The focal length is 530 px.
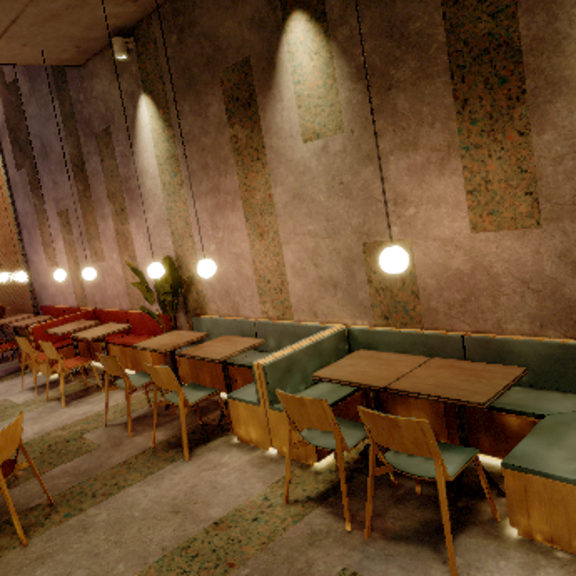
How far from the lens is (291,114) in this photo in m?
5.21

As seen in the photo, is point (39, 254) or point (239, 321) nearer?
point (239, 321)

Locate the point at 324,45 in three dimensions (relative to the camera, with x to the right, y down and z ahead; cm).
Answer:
(30, -216, 478)

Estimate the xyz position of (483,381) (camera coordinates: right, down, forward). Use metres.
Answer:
(1.20, 0.58, 3.62)

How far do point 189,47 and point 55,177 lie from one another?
172 inches

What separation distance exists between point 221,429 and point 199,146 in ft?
10.7

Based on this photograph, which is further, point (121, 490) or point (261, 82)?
point (261, 82)

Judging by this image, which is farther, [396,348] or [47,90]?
[47,90]

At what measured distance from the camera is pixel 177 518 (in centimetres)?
386

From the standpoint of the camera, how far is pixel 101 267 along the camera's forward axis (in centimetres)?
860

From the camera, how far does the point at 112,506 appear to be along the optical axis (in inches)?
162

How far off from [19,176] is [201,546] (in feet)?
29.9

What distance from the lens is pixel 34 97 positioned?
8861 millimetres

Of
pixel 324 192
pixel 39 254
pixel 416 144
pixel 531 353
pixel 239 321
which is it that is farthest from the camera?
pixel 39 254

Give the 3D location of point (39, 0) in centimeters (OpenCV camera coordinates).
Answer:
(-261, -301, 518)

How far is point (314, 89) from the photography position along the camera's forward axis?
4.96 meters

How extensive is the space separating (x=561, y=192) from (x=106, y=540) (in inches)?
155

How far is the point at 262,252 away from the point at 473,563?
3.61m

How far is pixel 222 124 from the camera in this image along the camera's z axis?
587 centimetres

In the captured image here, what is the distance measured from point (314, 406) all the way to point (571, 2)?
3.00 metres

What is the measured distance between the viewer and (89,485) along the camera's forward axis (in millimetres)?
4497

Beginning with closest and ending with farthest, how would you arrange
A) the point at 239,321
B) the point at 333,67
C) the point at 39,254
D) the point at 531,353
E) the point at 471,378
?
the point at 471,378, the point at 531,353, the point at 333,67, the point at 239,321, the point at 39,254

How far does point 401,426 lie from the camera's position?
10.1 ft
